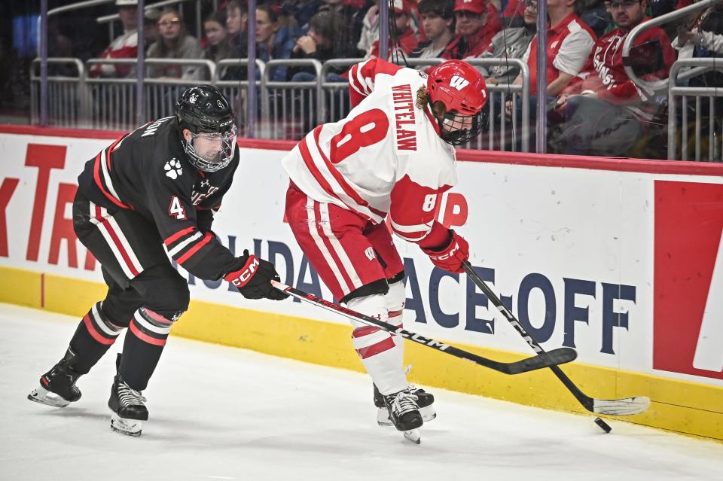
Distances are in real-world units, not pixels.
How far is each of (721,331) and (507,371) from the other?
752 millimetres

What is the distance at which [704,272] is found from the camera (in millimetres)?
7605

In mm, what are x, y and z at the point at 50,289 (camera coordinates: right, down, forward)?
(-1746, 275, 12258)

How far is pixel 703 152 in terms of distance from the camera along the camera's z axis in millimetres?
7918

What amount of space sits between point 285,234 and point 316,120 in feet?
2.15

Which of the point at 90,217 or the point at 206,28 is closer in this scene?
the point at 90,217

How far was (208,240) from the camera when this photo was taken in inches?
281

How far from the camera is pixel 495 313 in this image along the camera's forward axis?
8.83 meters

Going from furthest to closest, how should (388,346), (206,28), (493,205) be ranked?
(206,28), (493,205), (388,346)

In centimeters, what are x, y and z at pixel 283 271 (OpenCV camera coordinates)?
(-37, 15, 1036)

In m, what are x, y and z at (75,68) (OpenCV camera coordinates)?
(-1.66, -1.00, 12.66)

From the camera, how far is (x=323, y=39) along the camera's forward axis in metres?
10.6

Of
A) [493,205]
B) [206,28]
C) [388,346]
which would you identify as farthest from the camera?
[206,28]

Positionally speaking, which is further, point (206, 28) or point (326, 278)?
point (206, 28)

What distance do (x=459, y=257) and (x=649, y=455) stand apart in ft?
3.34

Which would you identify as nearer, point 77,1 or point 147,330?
point 147,330

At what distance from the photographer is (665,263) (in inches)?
308

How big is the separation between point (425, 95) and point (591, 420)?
5.35 feet

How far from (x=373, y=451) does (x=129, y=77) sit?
5.23m

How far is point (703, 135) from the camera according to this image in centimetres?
794

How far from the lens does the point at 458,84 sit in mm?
6957

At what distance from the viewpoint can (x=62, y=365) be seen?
823cm

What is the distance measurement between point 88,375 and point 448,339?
157 cm
